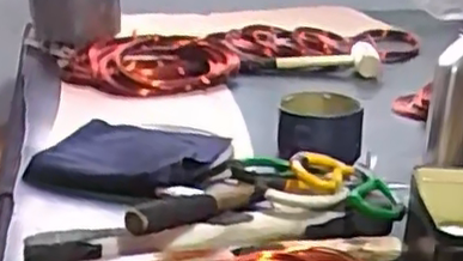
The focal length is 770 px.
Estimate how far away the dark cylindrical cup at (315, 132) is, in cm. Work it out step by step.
Endpoints: (277, 127), (362, 127)
Actual size ~ 9.8 cm
Apparent size = 362 - 277 = 85 px
Depth = focal length * actual size / apparent size = 770 * 9.8 / 85 = 88.8 cm
